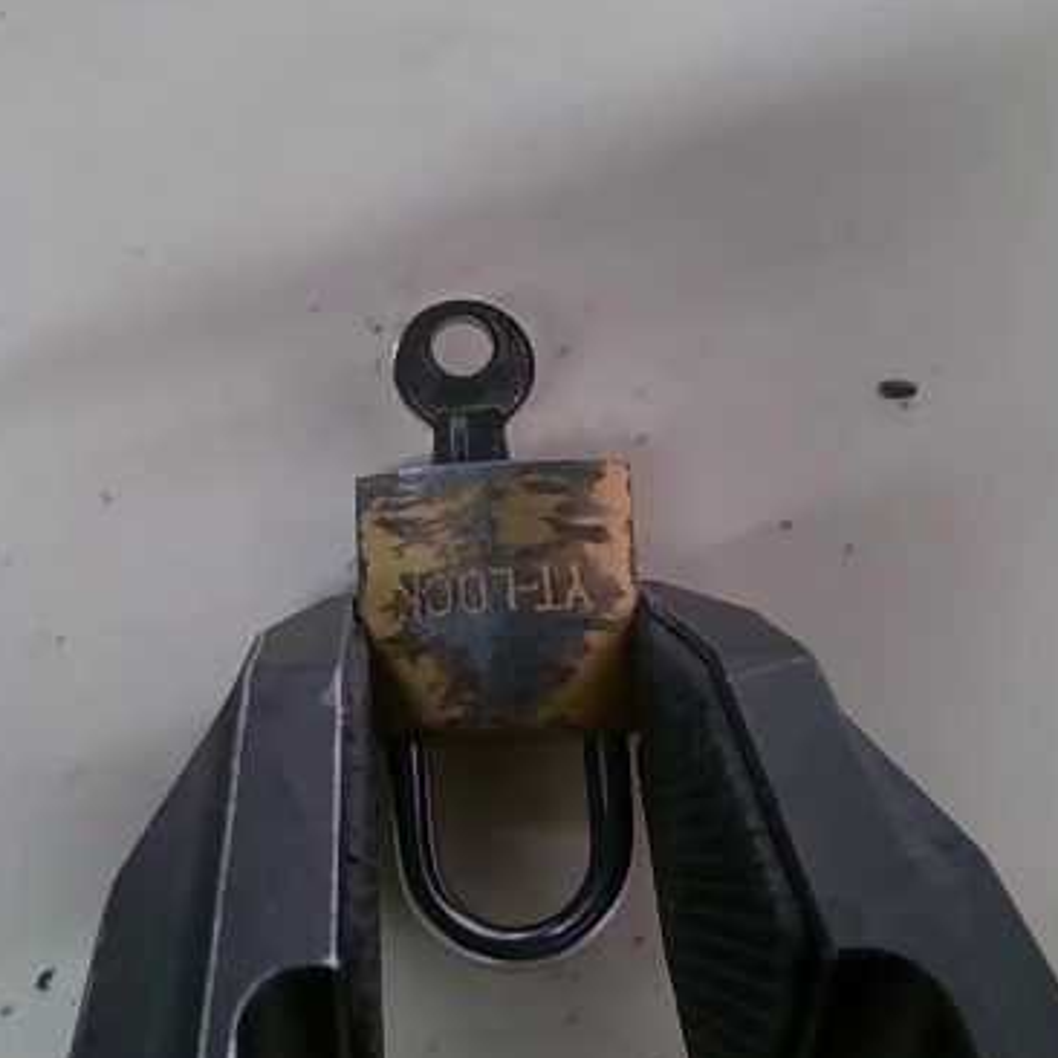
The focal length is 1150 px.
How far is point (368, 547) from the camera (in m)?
0.10
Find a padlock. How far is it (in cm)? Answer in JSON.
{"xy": [498, 562], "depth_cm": 9.4}
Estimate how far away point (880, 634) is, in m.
0.11
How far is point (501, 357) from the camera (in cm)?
10.6
